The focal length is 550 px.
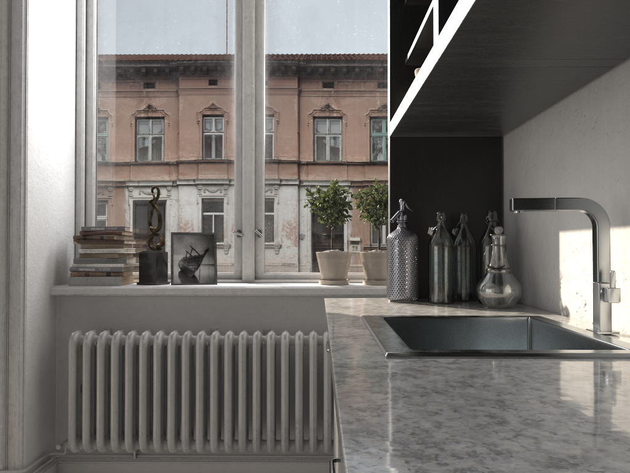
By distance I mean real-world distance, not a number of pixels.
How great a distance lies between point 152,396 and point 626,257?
2.07 meters

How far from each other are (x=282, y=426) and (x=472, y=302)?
109cm

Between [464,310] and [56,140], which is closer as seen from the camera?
[464,310]

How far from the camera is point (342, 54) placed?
9.38ft

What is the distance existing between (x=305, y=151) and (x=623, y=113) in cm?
183

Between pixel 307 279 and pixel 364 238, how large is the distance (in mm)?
368

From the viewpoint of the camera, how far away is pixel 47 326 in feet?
8.28

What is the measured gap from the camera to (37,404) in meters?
2.44

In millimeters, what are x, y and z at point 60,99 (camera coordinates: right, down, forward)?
(-1238, -689, 2656)

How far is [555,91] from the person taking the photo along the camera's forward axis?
1.39m

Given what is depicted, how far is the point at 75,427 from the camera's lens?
95.9 inches

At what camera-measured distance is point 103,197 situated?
2.86 metres

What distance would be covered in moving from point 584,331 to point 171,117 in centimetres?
232

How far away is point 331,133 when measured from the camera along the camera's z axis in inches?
112

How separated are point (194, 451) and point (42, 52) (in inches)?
77.8

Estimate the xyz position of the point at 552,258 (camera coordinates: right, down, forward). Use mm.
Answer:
(673, 50, 1548)

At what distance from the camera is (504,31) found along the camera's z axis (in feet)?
3.30

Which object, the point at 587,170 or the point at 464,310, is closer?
the point at 587,170

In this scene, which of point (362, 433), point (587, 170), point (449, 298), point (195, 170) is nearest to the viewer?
point (362, 433)

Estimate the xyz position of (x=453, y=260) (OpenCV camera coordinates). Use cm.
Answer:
(45, 6, 178)

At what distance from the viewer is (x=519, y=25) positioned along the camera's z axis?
3.21ft

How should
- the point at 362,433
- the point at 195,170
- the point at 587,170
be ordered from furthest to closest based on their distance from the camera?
the point at 195,170, the point at 587,170, the point at 362,433

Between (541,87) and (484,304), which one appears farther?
(484,304)
